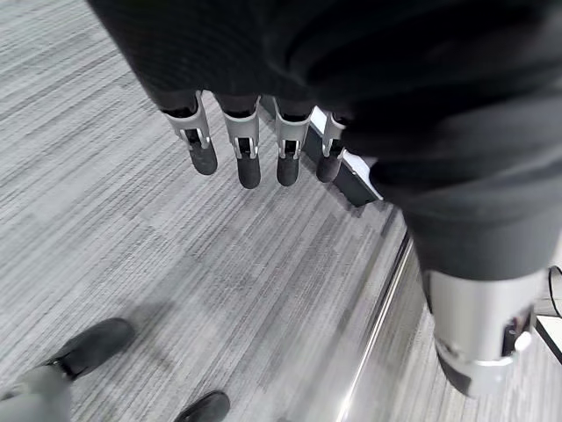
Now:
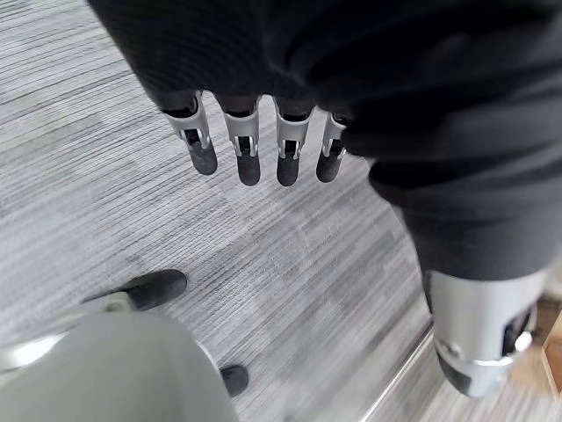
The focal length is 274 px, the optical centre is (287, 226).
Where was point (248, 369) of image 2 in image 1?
[225, 391]
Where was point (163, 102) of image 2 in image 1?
on the gripper
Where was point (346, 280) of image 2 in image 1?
[302, 272]
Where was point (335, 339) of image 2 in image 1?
[305, 332]
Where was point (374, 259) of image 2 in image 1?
[324, 243]
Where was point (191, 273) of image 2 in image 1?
[134, 316]
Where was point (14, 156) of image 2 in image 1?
out of view
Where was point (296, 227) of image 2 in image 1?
[237, 234]
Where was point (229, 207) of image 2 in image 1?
[159, 235]
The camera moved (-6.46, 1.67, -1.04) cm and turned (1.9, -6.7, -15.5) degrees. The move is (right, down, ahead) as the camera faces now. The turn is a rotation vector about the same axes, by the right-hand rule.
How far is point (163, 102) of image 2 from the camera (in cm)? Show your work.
Same point in image 1: it moves with the camera, so can't triangulate
Depth by eye ≈ 9.9 cm
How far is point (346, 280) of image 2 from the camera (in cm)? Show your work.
Same point in image 1: (302, 272)
Lens distortion: small
Without the rotation = (302, 272) rotated by (-1.9, 6.7, 15.5) degrees = (320, 289)
Disparity in x = 320 − 346 = -26 px
Pixels from centre = 320 − 287 = 33 px
Depth = (focal length × move right − pixels from centre × move ahead) / disparity = (274 × (-6.46) − 33 × (-1.04)) / (-26) = (-1770.04 − (-34.32)) / (-26) = -1735.72 / (-26) = 66.8 cm
